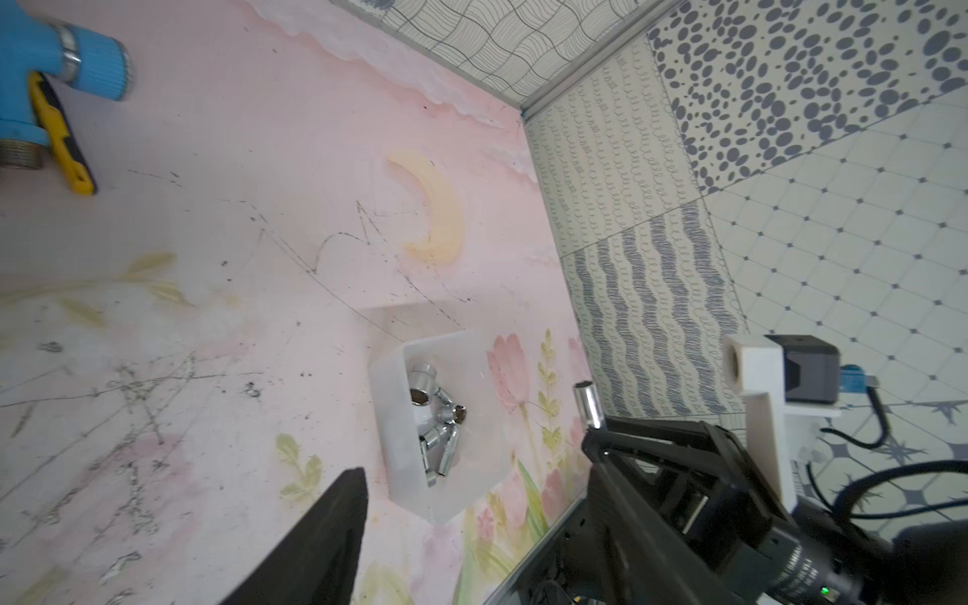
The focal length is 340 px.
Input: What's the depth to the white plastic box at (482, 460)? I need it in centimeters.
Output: 37.5
